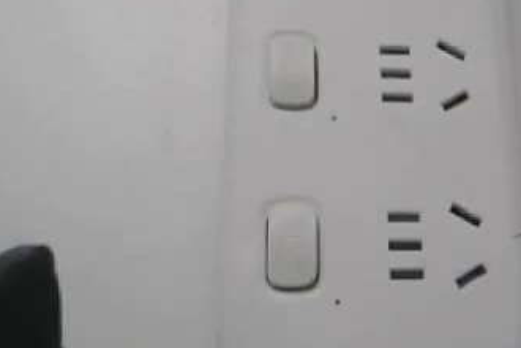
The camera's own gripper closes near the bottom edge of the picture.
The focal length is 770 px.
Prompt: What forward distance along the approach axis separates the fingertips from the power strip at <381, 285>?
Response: approximately 4.4 cm

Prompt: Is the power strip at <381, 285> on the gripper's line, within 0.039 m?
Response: yes

